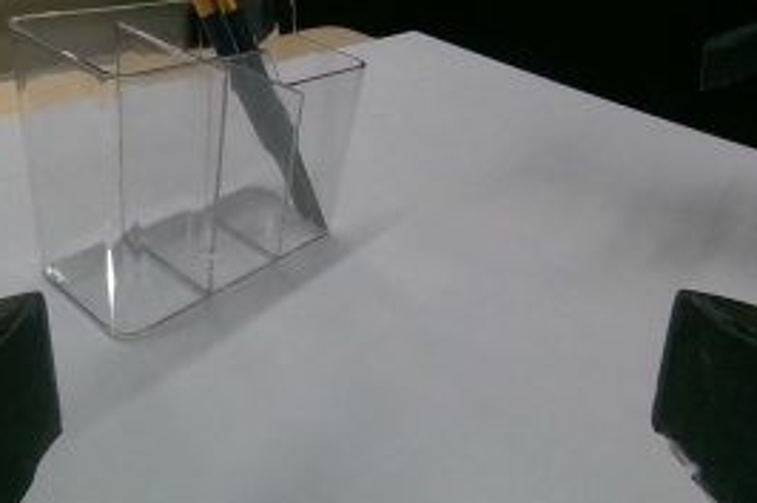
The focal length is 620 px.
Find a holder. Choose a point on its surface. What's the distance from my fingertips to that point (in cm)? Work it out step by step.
Where the fingertips would meet: pixel (346, 314), depth: about 11.4 cm
Holder: pixel (186, 140), depth: about 20.0 cm
Forward = object depth - fingertip depth = 20.0 - 11.4 = 8.6 cm
Right of the fingertips: about -4.4 cm
Down from the fingertips: about -5.1 cm
Total distance = sqrt(forward^2 + right^2 + down^2) = sqrt(8.6^2 + (-4.4)^2 + (-5.1)^2) = 10.9 cm
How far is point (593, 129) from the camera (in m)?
0.486
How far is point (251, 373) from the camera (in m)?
0.225
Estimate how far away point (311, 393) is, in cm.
22.1
